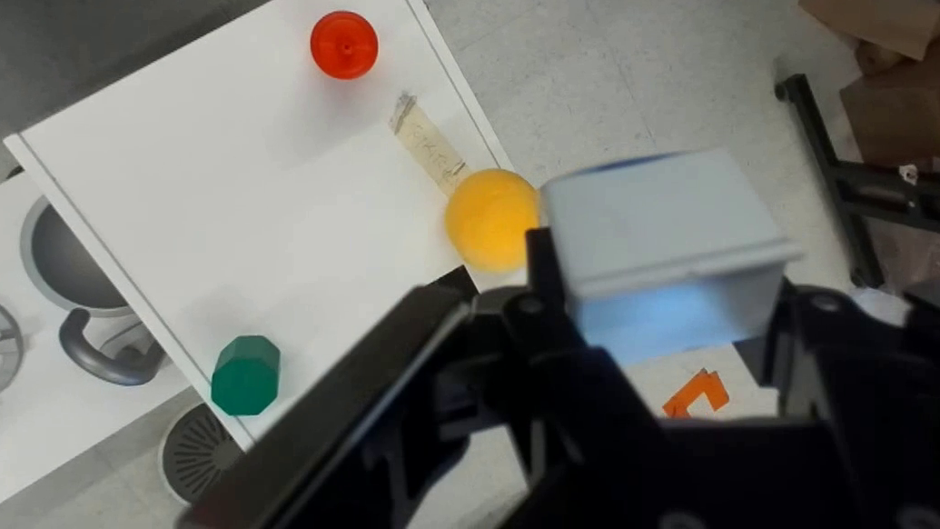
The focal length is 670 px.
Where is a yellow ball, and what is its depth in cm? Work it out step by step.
Pixel: (491, 209)
Endpoints: (474, 266), (507, 171)
Size in the image = sqrt((507 - 474)**2 + (266 - 171)**2) = 101 px
Real size ~ 6.4 cm
Distance from the camera = focal length * real size / size in the image = 670 * 6.4 / 101 = 42.5 cm
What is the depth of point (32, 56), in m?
1.090
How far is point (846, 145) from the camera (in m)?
1.534
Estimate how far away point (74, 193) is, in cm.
40.0
